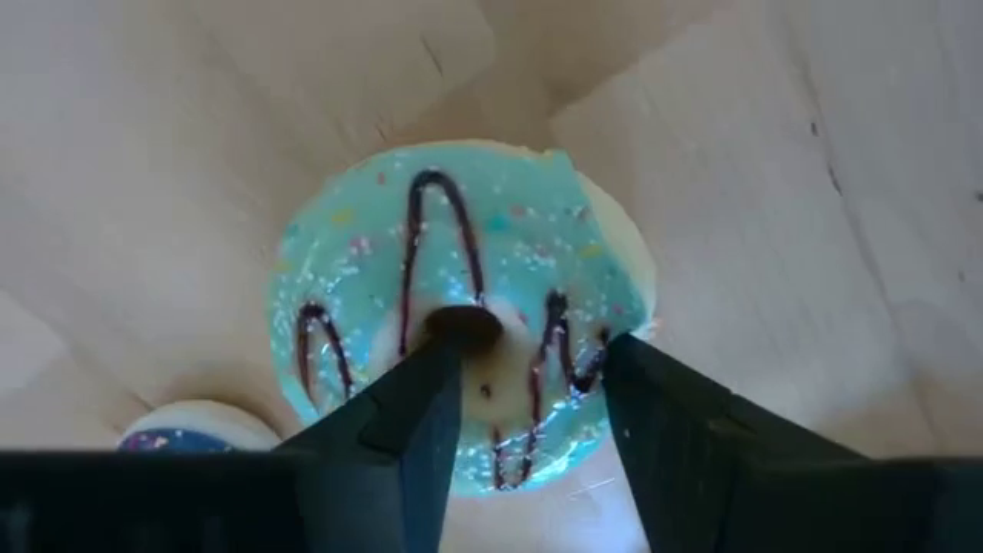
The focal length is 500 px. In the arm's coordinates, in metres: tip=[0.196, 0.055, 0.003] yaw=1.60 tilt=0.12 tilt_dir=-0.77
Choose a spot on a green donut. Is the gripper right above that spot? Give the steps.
Green donut: pixel (463, 309)
Where the gripper would land: (543, 361)
Gap right in the image: about -0.015 m
Gap up in the image: about 0.017 m
Image right, in the arm's axes = (cos(yaw), sin(yaw)) = (cos(1.60), sin(1.60)) = (-0.029, 1.000)
Image up, in the arm's axes = (-sin(yaw), cos(yaw)) = (-1.000, -0.029)
Move = gap right * image right + gap up * image up = -0.015 * (-0.029, 1.000) + 0.017 * (-1.000, -0.029) = (-0.017, -0.015) m
Goal = tip + move = (0.196, 0.055) + (-0.017, -0.015) = (0.179, 0.040) m
Distance to move = sqrt((-0.017)^2 + (-0.015)^2) = 0.023 m
Lined up (within 0.02 m)? 0.023 >= 0.02, so no
